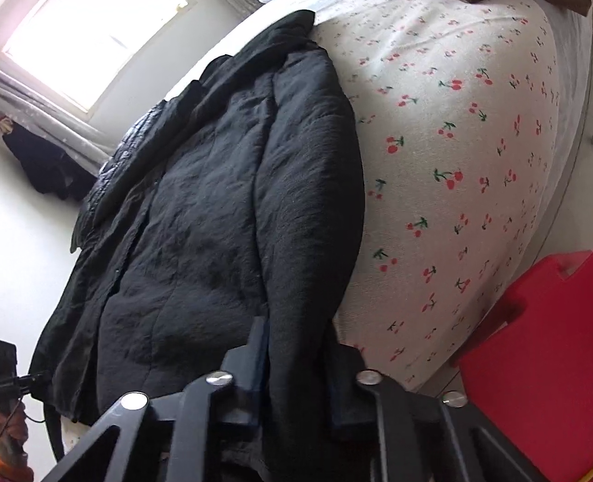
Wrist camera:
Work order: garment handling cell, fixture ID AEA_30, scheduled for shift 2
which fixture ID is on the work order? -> AEA_30
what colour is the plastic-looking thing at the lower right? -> It's red.
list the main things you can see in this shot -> A black garment, a patterned white cover, a red plastic-looking object, a window, a curtain, gripper jaws and part of a hand.
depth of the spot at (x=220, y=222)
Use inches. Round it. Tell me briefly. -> 7 in or so.
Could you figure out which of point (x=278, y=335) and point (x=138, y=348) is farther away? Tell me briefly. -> Looks like point (x=138, y=348).
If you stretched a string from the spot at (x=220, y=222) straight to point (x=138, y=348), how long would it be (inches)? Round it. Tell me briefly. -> Roughly 4 in.
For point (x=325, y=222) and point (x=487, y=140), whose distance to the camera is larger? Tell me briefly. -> Point (x=487, y=140) is further.
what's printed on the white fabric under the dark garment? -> small red cherries with green leaves
